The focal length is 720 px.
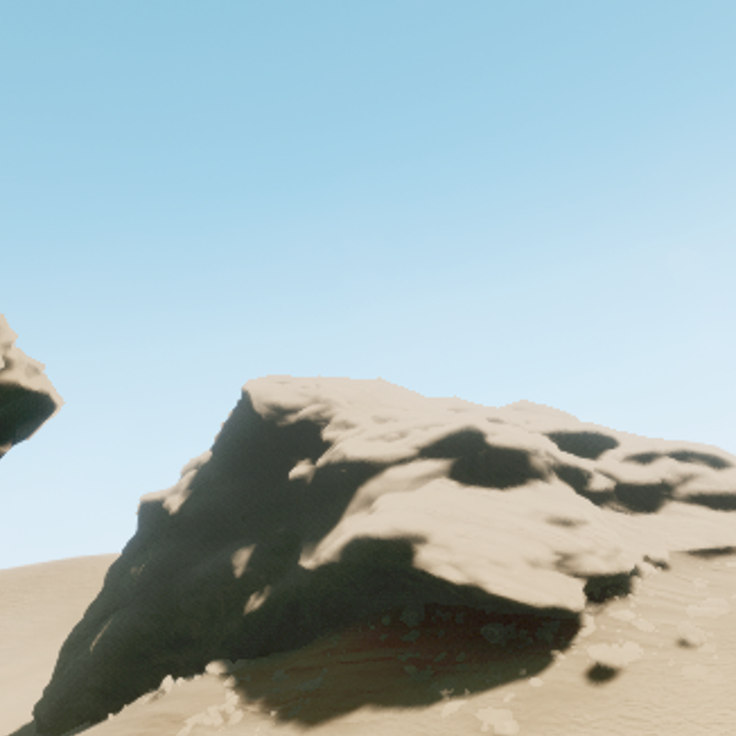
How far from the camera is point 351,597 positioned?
127ft

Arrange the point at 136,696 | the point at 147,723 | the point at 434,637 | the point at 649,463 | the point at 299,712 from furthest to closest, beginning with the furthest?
1. the point at 649,463
2. the point at 136,696
3. the point at 147,723
4. the point at 434,637
5. the point at 299,712

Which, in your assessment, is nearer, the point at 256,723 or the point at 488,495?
the point at 256,723

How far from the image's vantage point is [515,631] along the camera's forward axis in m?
31.7

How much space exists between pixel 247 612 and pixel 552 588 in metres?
18.8

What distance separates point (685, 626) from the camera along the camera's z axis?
28941 millimetres

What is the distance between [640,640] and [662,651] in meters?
1.26

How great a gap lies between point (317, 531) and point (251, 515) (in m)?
8.28

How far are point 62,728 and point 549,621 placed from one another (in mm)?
31737

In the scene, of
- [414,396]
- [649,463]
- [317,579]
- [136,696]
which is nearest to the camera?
[317,579]

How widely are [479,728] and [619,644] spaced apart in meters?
7.66

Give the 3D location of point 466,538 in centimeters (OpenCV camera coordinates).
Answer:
(502, 867, 3511)

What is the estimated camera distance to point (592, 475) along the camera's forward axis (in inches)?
1759

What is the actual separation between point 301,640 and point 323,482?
34.7 ft

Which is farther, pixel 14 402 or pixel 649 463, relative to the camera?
pixel 649 463

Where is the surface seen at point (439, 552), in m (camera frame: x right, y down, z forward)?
(3.59, 9.13, 34.36)

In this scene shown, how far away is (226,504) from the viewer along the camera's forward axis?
51781 mm

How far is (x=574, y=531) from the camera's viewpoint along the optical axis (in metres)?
35.7

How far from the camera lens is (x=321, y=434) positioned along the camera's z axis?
52401 millimetres

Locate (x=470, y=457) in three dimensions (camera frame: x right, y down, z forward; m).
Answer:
(6.37, 5.61, 42.87)

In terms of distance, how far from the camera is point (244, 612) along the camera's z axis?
136ft

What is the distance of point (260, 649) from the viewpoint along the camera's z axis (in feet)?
138

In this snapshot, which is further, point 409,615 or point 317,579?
point 317,579
